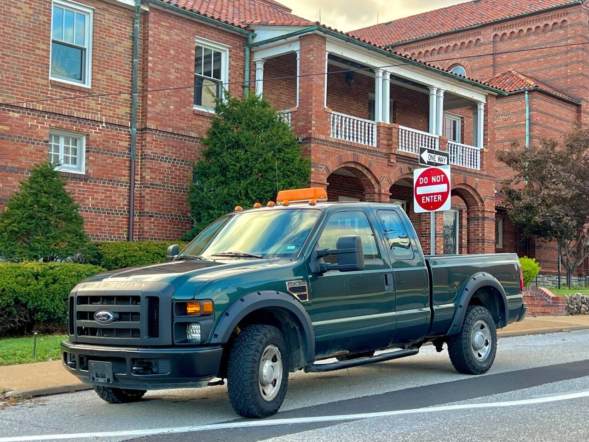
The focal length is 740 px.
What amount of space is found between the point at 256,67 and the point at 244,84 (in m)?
0.59

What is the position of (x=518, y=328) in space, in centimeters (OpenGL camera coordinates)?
(450, -217, -1484)

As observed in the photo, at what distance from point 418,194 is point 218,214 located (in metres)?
5.60

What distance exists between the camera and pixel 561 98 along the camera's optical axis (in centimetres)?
3369

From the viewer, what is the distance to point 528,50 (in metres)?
35.5

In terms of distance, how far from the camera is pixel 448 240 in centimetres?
2717

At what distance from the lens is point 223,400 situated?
737cm

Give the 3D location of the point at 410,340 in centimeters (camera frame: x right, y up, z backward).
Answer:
(126, -129, -802)

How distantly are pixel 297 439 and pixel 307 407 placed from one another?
1.33m

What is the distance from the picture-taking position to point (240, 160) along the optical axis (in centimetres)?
1662

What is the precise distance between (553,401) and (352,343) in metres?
2.03

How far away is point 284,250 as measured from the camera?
7.10m

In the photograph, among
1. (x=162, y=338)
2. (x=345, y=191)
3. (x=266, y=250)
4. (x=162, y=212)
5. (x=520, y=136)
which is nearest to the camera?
(x=162, y=338)

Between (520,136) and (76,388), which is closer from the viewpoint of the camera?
(76,388)

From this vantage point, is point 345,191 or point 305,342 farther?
point 345,191

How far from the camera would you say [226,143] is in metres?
17.0

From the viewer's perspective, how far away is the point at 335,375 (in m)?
9.12

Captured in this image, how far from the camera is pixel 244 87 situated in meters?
19.8

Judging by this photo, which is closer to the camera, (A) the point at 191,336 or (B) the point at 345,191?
(A) the point at 191,336

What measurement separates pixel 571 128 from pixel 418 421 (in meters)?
29.6

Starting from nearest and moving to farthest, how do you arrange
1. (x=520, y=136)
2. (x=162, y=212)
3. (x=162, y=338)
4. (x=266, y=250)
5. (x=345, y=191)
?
(x=162, y=338)
(x=266, y=250)
(x=162, y=212)
(x=345, y=191)
(x=520, y=136)

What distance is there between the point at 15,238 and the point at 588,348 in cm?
1005

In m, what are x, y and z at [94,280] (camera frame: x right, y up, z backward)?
(-1.80, -0.54, -6.64)
